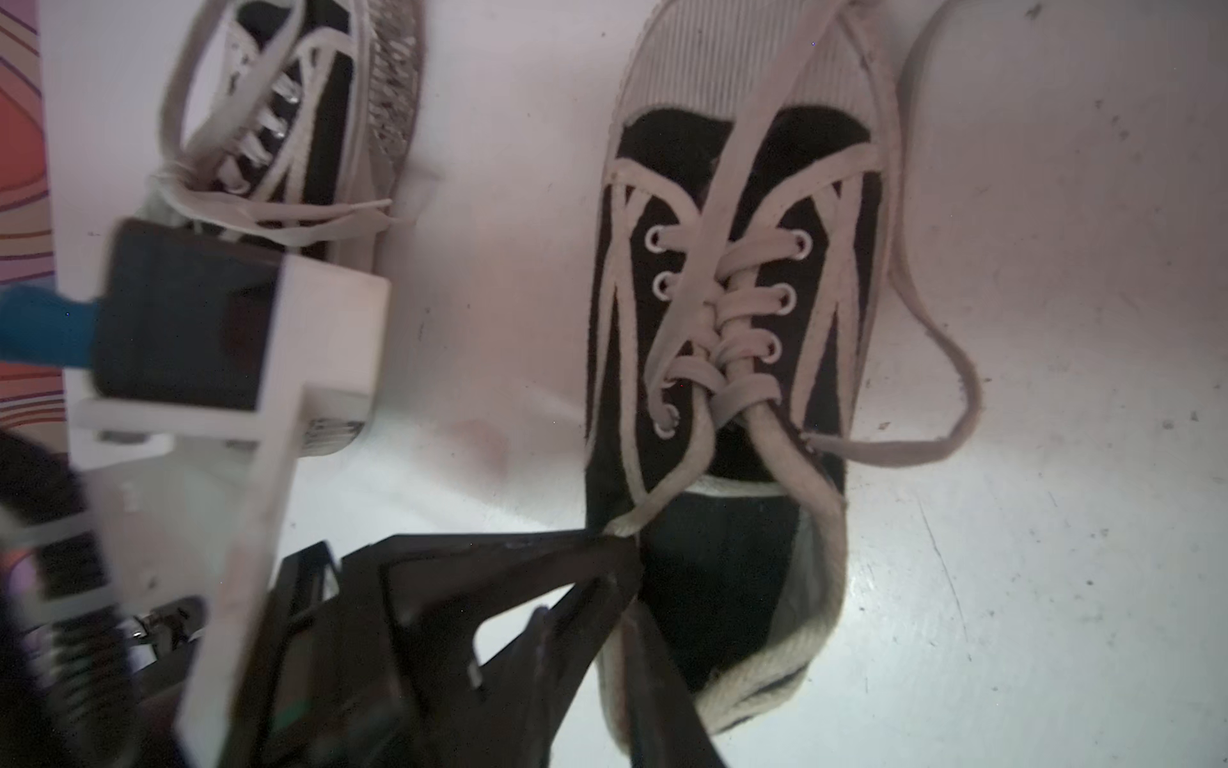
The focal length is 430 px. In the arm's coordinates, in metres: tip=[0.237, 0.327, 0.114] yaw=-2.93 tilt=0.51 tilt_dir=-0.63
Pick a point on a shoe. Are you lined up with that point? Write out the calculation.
Shoe: pixel (748, 260)
Where the gripper would land: (650, 534)
Gap right in the image ≈ 0.028 m
Gap up in the image ≈ 0.081 m
Image right, in the arm's axes = (cos(yaw), sin(yaw)) = (cos(-2.93), sin(-2.93)) = (-0.978, -0.210)
Image up, in the arm's axes = (-sin(yaw), cos(yaw)) = (0.210, -0.978)
Move = gap right × image right + gap up × image up = 0.028 × (-0.978, -0.210) + 0.081 × (0.210, -0.978) = (-0.010, -0.085) m
Goal = tip + move = (0.237, 0.327) + (-0.010, -0.085) = (0.227, 0.242) m
Length of the move = √((-0.010)² + (-0.085)²) = 0.086 m
Lined up (within 0.02 m)? 0.086 ≥ 0.02, so no
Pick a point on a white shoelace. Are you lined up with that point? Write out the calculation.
White shoelace: pixel (198, 161)
Where the gripper would land: (650, 534)
Gap right in the image ≈ -0.185 m
Gap up in the image ≈ 0.127 m
Image right, in the arm's axes = (cos(yaw), sin(yaw)) = (cos(-2.93), sin(-2.93)) = (-0.978, -0.210)
Image up, in the arm's axes = (-sin(yaw), cos(yaw)) = (0.210, -0.978)
Move = gap right × image right + gap up × image up = -0.185 × (-0.978, -0.210) + 0.127 × (0.210, -0.978) = (0.208, -0.085) m
Goal = tip + move = (0.237, 0.327) + (0.208, -0.085) = (0.445, 0.242) m
Length of the move = √(0.208² + (-0.085)²) = 0.225 m
Lined up (within 0.02 m)? 0.225 ≥ 0.02, so no
